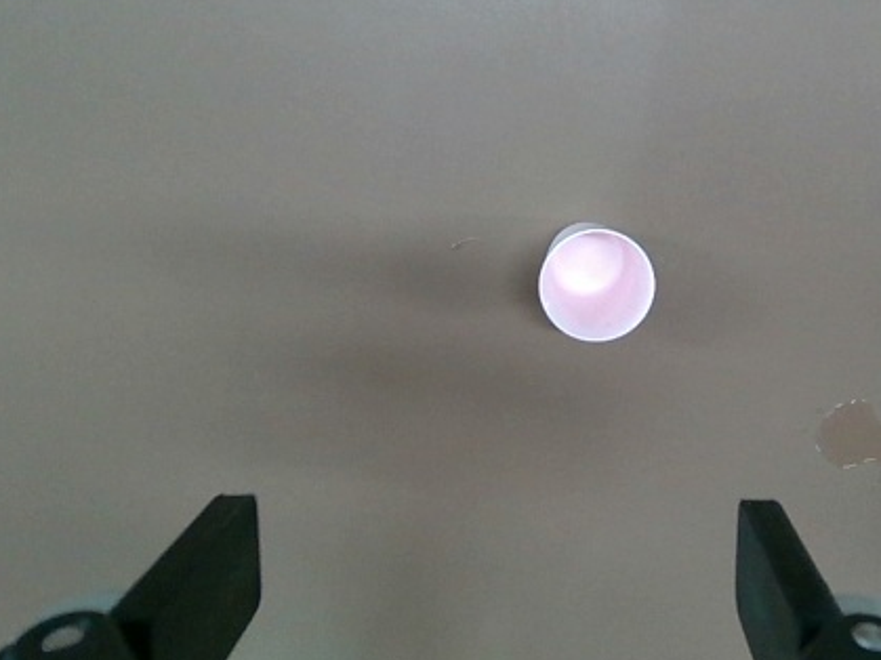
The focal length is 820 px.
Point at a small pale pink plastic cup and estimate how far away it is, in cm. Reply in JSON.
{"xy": [596, 284], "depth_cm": 61.2}
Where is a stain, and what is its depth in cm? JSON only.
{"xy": [852, 438], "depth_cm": 66.6}
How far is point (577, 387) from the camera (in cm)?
63.9
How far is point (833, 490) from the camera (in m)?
0.672
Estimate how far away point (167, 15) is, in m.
0.568
